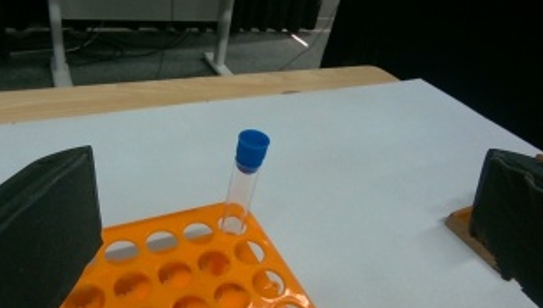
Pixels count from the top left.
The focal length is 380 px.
What's the distance from my viewpoint to the point at (x=28, y=301)? Answer in centimetres.
Approximately 6.2 cm
How much distance separates the camera from the point at (x=302, y=74)? Answer in centimetres.
Approximately 62.7 cm
Estimate the camera's range to the point at (x=100, y=147). Answer in centimetres.
Approximately 33.8 cm
